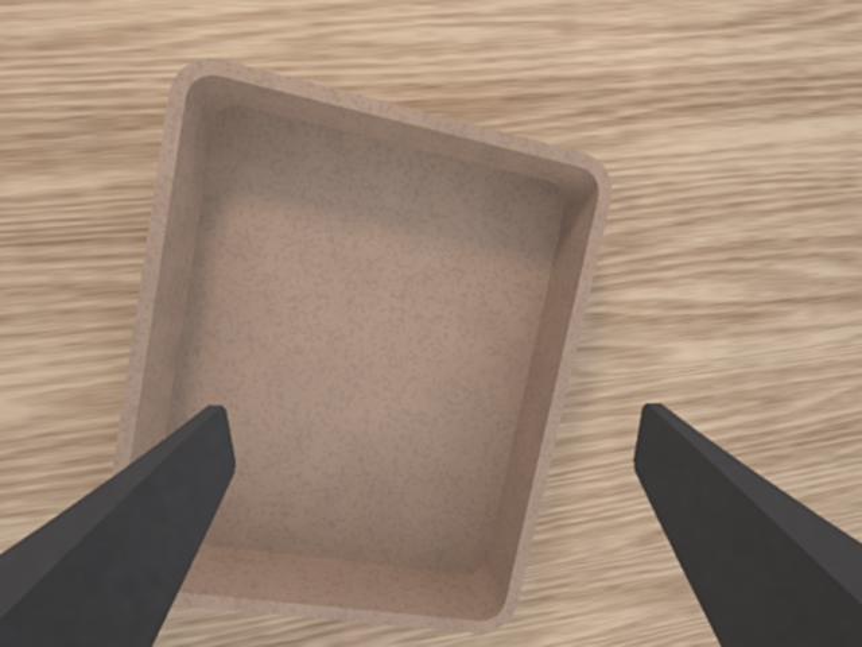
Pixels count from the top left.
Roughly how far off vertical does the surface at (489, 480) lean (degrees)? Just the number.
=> 90
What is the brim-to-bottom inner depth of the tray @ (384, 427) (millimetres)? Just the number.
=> 37
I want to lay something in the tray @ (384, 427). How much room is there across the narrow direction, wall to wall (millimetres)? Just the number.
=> 176
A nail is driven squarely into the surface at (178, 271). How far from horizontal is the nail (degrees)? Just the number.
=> 0
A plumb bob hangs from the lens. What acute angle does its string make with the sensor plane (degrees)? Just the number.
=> 80
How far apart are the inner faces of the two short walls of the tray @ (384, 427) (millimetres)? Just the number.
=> 217
